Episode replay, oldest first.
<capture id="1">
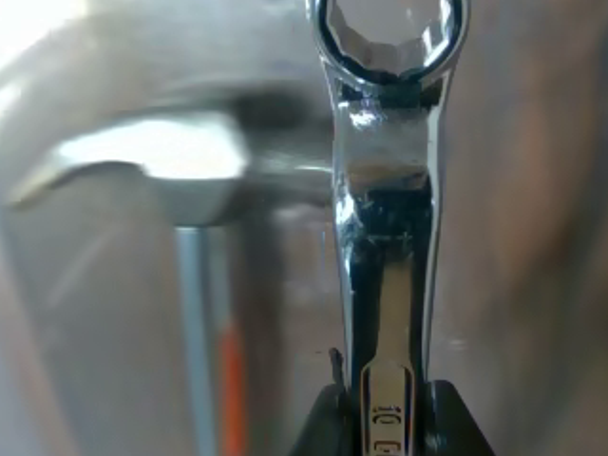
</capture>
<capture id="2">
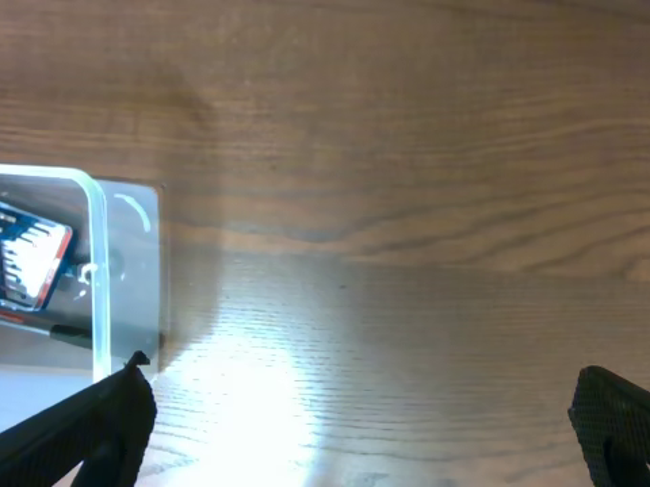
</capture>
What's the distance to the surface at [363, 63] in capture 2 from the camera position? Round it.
about 13in

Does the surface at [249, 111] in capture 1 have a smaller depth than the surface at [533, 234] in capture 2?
yes

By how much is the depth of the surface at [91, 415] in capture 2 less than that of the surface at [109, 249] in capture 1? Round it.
2in

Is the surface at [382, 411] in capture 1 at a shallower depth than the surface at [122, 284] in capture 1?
yes

